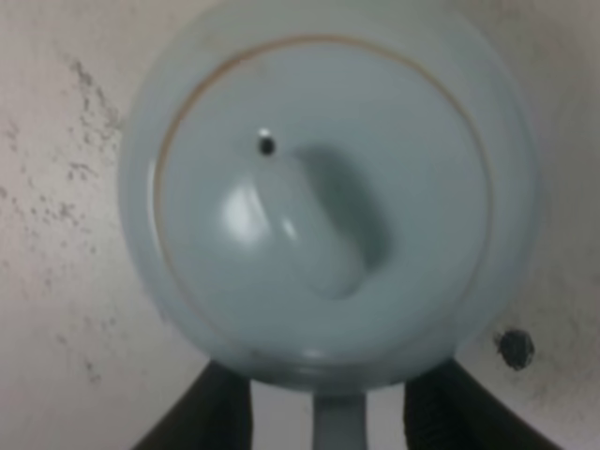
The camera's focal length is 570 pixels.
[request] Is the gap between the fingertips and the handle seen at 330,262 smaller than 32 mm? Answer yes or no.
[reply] no
